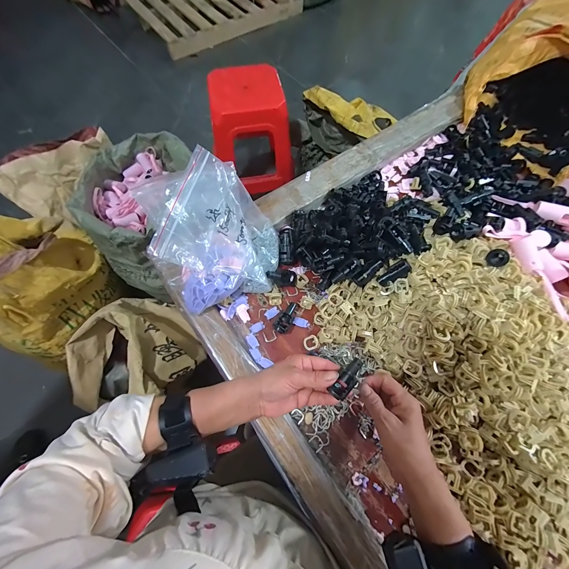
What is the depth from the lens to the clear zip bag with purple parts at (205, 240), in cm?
40.7
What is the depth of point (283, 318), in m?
0.429
